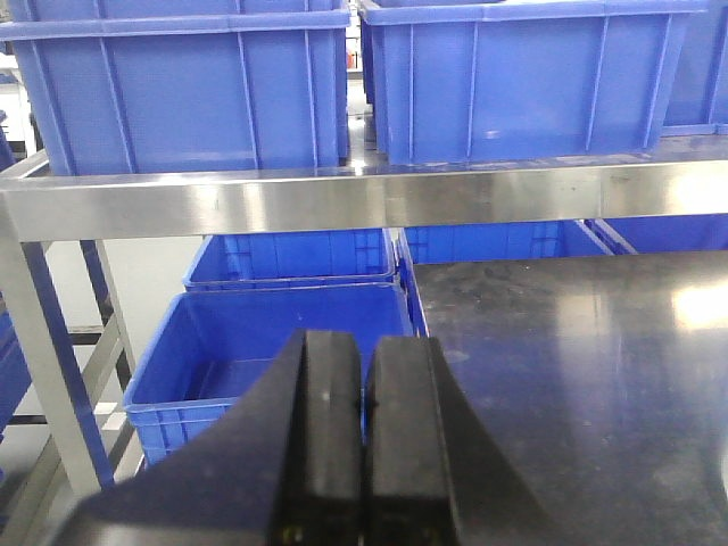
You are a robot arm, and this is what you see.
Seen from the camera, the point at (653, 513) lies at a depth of 32 cm.
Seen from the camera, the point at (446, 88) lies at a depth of 60 cm.
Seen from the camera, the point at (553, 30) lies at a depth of 58 cm.
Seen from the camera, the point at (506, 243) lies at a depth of 131 cm.
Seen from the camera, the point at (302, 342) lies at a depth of 11 cm.
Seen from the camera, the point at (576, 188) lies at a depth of 58 cm.
